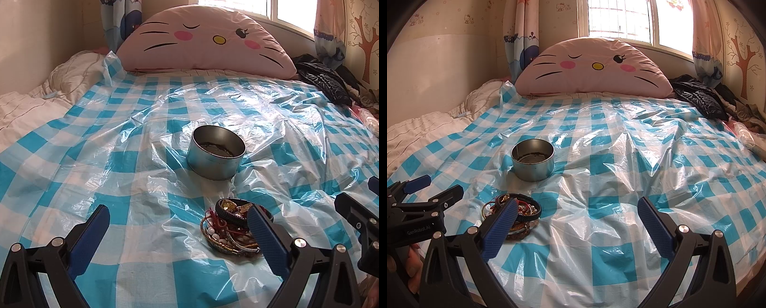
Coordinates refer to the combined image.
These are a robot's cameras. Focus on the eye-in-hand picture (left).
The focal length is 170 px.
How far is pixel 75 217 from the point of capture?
0.169 metres

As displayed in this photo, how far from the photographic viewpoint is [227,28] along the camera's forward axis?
2.487ft

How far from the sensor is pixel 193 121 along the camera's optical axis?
40.7 cm

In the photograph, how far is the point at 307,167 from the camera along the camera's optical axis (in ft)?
0.948

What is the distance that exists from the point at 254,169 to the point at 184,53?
0.770 meters

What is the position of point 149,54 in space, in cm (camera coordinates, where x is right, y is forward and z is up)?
(-19.7, 77.0, 52.6)

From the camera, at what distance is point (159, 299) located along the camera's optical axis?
0.370ft

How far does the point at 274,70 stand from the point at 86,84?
969mm

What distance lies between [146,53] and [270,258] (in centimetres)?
94.2

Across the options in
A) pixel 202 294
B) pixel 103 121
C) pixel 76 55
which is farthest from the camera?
pixel 76 55

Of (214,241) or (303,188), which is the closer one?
(214,241)

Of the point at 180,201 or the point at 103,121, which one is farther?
the point at 103,121

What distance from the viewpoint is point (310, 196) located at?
240 mm

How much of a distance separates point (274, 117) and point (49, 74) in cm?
100.9

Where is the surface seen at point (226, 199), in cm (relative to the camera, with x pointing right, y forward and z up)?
(5.2, 22.5, -6.3)

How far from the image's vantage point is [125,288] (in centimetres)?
11.4

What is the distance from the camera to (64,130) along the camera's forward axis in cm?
29.8
